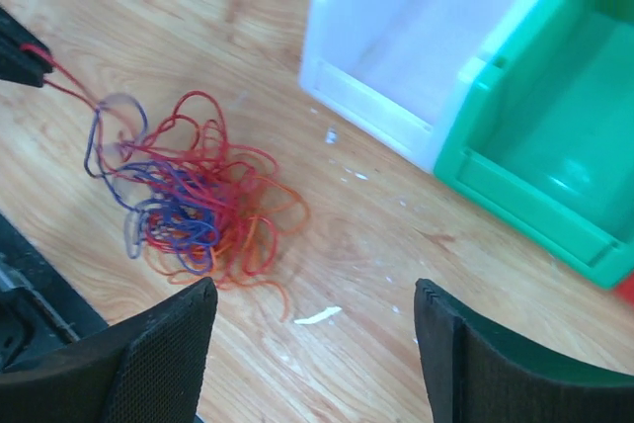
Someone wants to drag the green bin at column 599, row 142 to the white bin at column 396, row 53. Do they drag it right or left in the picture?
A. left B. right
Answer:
A
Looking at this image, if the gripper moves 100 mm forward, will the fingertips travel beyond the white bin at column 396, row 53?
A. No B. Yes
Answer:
A
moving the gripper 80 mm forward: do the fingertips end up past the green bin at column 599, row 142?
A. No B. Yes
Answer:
A
